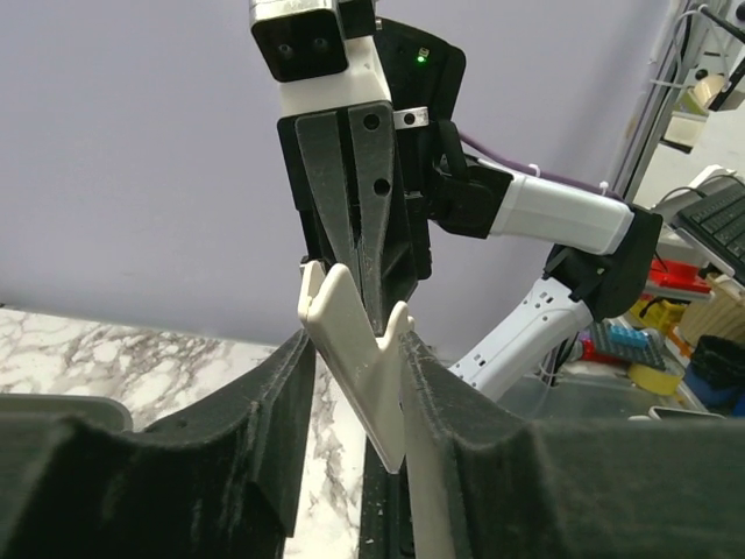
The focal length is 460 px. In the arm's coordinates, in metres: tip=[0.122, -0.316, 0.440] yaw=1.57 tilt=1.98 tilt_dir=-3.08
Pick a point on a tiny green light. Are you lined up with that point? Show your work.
Tiny green light: at (420, 58)
Going straight down, the gripper lands at: (356, 342)
Offset right in the picture ≈ 0.023 m
Offset up in the picture ≈ 0.196 m
Picture right, in the arm's axes = (cos(yaw), sin(yaw)) = (cos(1.57), sin(1.57)) = (0.001, 1.000)
Picture up, in the arm's axes = (-sin(yaw), cos(yaw)) = (-1.000, 0.001)
Move = offset right × picture right + offset up × picture up = 0.023 × (0.001, 1.000) + 0.196 × (-1.000, 0.001) = (-0.196, 0.023) m
Goal = tip + move = (0.122, -0.316) + (-0.196, 0.023) = (-0.074, -0.293) m
Length of the move = √((-0.196)² + 0.023²) = 0.197 m
Lined up (within 0.02 m)? 0.197 ≥ 0.02, so no
